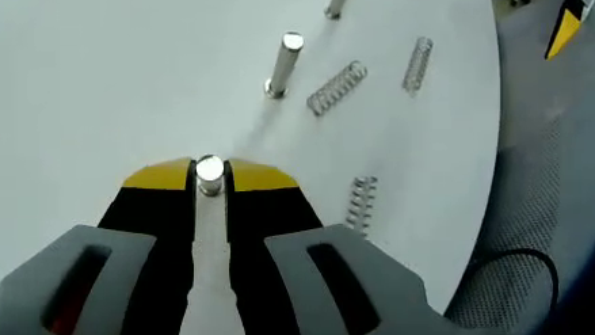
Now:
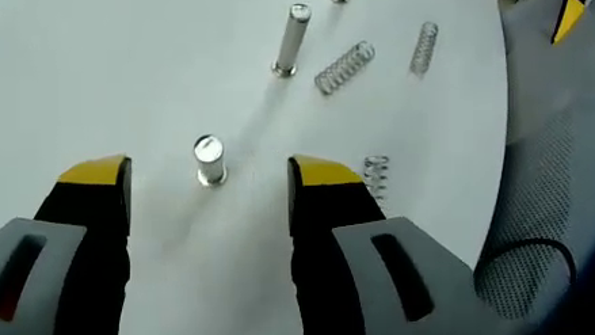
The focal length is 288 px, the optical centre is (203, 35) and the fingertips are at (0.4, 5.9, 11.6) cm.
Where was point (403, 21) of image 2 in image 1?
[396, 35]
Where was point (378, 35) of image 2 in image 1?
[371, 52]
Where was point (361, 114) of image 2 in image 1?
[351, 134]
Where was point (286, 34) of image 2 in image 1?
[278, 60]
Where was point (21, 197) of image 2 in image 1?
[24, 206]
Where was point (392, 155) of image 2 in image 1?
[380, 175]
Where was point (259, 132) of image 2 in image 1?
[252, 152]
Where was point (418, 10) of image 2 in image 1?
[412, 24]
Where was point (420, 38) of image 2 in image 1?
[414, 54]
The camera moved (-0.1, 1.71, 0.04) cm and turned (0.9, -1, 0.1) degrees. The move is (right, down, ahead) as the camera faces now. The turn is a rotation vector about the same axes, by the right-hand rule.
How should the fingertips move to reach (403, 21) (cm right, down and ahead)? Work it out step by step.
Match in image 1: (396, 35)
Lens distortion: too large to triangulate
Estimated depth: about 21.1 cm
Right of the camera: about 17.8 cm
Down from the camera: about -1.3 cm
From the fingertips = (right, down, depth) - fingertips = (17.8, -1.3, 21.1) - (0.4, 5.9, 11.6) = (17.4, -7.2, 9.5) cm
If I closed now, would that point be between the fingertips? no
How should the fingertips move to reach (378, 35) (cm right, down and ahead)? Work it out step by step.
Match in image 1: (371, 52)
Lens distortion: too large to triangulate
Estimated depth: about 20.3 cm
Right of the camera: about 14.3 cm
Down from the camera: about 0.1 cm
From the fingertips = (right, down, depth) - fingertips = (14.3, 0.1, 20.3) - (0.4, 5.9, 11.6) = (13.9, -5.8, 8.7) cm
If I closed now, would that point be between the fingertips? no
